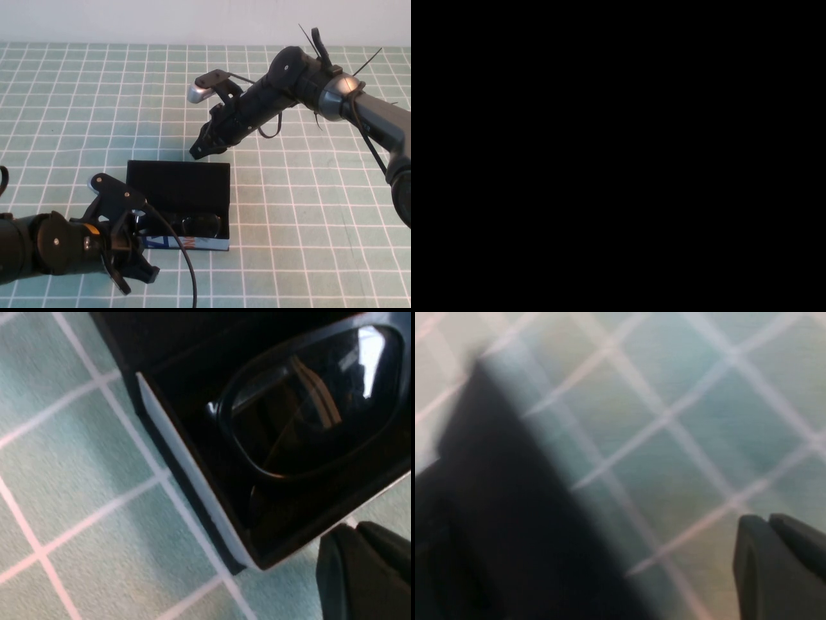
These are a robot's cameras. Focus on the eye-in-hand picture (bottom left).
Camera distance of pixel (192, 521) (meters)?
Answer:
0.136
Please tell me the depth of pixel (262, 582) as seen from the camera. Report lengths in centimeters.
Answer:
13.3
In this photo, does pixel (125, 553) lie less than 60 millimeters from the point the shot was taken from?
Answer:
no
